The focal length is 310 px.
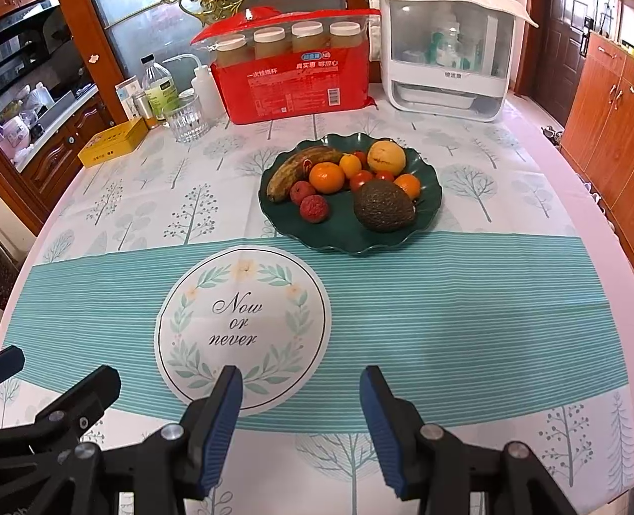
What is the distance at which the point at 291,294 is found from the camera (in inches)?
13.00

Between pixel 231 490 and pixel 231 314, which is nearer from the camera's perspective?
pixel 231 490

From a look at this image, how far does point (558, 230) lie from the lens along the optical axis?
353mm

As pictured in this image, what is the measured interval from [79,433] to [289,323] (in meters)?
0.242

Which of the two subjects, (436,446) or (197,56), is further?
(197,56)

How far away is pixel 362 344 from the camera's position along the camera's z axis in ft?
0.948

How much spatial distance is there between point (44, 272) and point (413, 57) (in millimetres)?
806

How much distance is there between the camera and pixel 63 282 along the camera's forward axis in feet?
1.261

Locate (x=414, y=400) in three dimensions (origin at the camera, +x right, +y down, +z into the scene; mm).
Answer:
(92, 129, 250)

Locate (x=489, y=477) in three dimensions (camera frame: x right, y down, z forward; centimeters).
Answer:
(4.8, 5.7, 5.7)

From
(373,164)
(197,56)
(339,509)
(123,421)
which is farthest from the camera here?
(197,56)

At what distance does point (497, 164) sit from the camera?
44.4cm

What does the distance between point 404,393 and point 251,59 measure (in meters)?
0.564

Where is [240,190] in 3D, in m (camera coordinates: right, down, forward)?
(-0.115, -0.102, 0.446)

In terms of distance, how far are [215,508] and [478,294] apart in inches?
13.81

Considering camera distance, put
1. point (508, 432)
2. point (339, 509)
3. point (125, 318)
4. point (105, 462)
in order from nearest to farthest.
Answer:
1. point (105, 462)
2. point (339, 509)
3. point (508, 432)
4. point (125, 318)

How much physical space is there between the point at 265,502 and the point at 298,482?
0.119 ft

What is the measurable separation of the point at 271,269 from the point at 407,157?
10.18 inches

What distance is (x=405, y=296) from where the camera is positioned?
0.316 meters

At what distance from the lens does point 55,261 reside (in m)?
0.420

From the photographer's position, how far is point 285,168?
15.68 inches

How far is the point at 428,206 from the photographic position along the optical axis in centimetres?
36.6

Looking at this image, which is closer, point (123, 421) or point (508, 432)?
point (508, 432)
